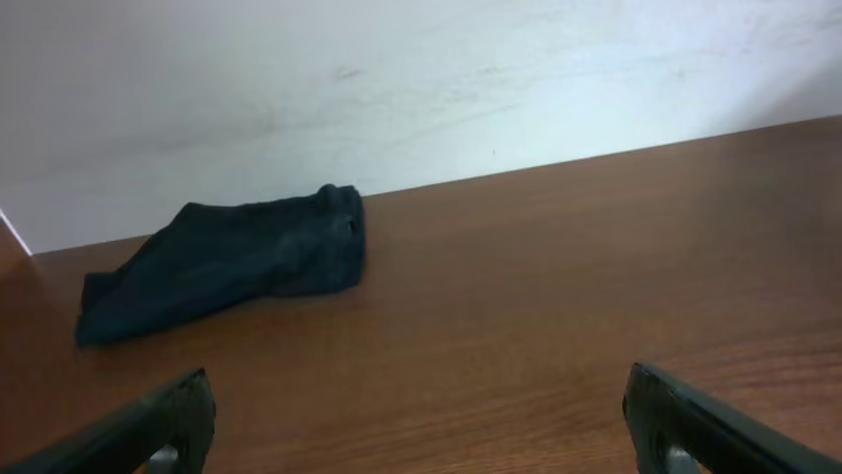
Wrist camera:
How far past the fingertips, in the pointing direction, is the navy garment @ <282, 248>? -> 13.2 inches
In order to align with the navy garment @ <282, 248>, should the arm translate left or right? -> Left
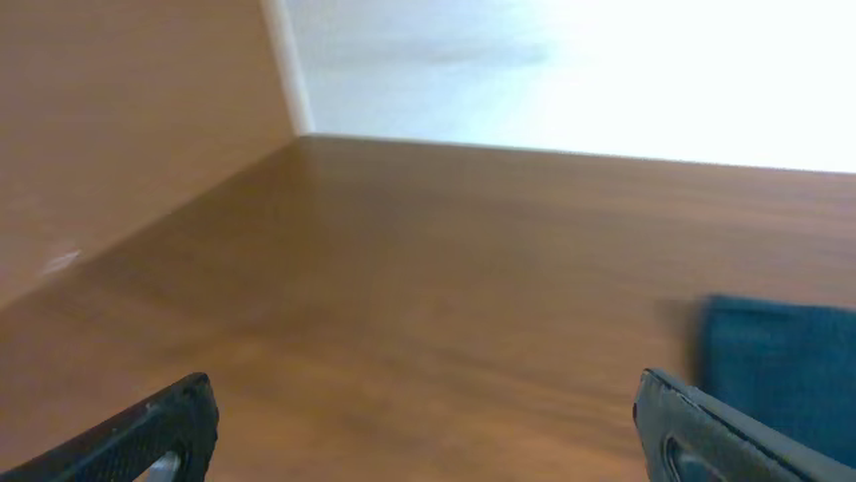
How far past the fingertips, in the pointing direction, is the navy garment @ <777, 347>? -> 6.2 inches
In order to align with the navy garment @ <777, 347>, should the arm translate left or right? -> Right
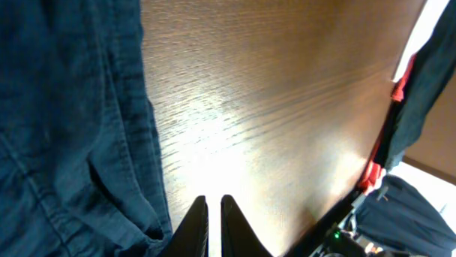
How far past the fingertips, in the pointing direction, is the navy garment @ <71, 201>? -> 1.2 inches
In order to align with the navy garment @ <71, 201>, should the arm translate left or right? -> Left
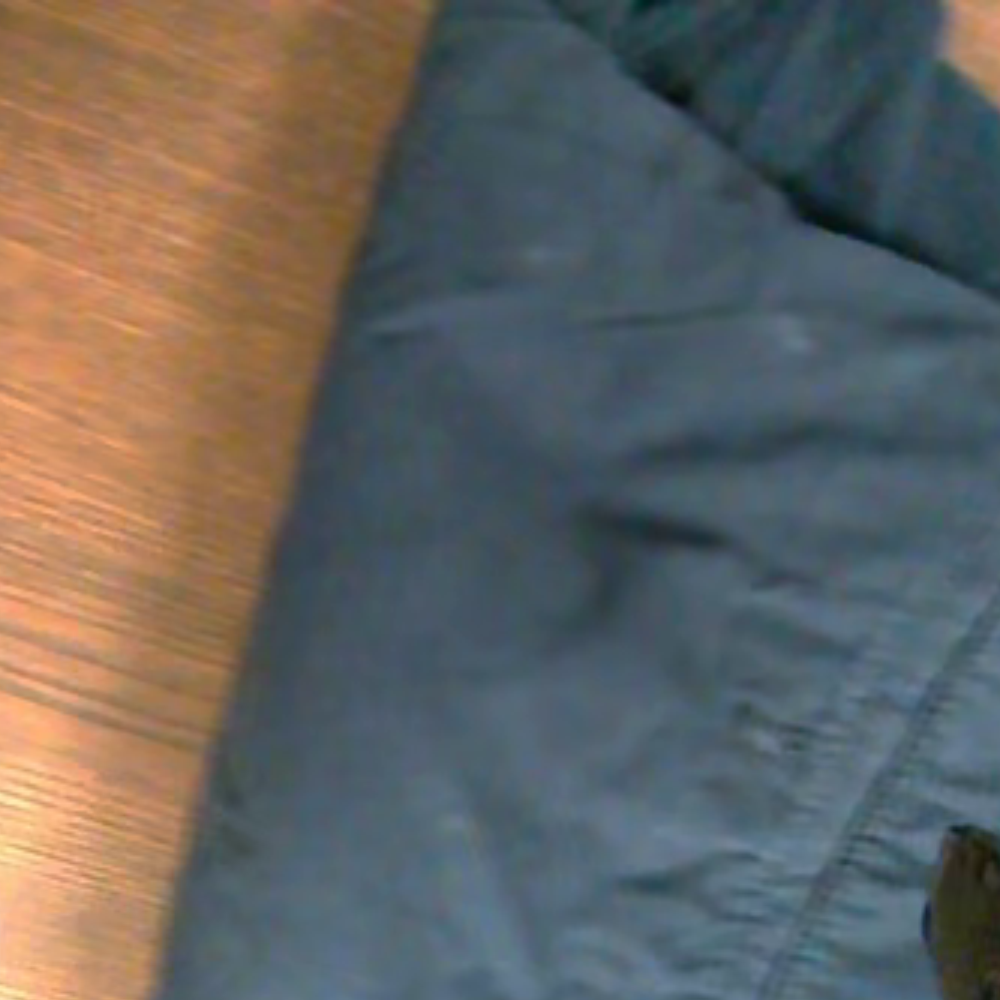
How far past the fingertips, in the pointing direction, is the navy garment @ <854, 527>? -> 5.7 inches
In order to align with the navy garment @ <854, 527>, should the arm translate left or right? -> Right
